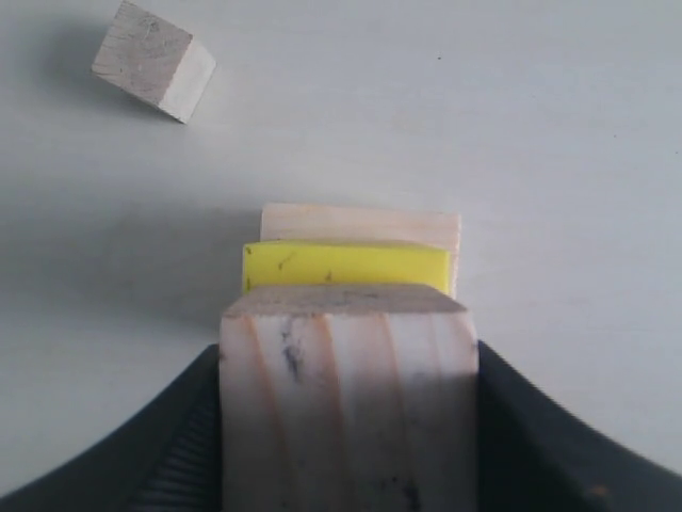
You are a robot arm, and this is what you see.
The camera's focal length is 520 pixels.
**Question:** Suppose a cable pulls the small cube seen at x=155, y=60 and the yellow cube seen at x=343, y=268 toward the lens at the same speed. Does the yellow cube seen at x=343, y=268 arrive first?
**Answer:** yes

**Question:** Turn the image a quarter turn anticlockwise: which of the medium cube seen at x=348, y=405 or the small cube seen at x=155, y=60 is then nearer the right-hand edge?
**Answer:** the medium cube

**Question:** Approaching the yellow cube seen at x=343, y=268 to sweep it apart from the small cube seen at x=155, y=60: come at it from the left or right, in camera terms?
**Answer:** left

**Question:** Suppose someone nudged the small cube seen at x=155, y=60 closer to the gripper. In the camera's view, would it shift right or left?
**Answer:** right

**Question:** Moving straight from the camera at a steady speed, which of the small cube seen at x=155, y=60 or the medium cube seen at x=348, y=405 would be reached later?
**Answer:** the small cube

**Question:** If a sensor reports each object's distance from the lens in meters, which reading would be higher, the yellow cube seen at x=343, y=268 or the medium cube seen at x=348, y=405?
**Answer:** the yellow cube

